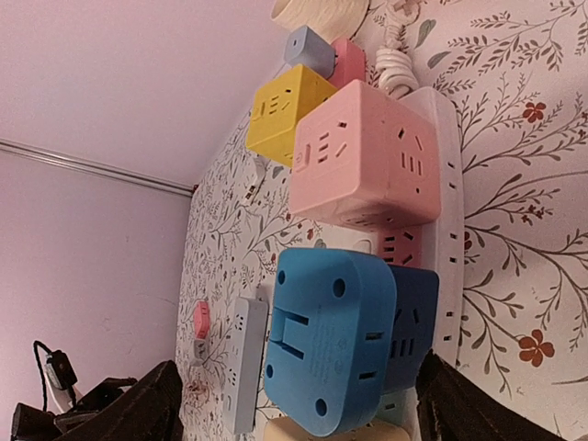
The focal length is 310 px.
(1) The dark blue cube at (415, 322): move left or right to align with the gripper?
Solution: Left.
(2) If the gripper were moved 6 centimeters forward, would its fingertips stop short of the white socket strip at (447, 175)?
Solution: Yep.
(3) Is the light blue plug at (331, 340) farther from or closer to the camera than the white socket strip at (447, 175)? State which.
Solution: Closer.
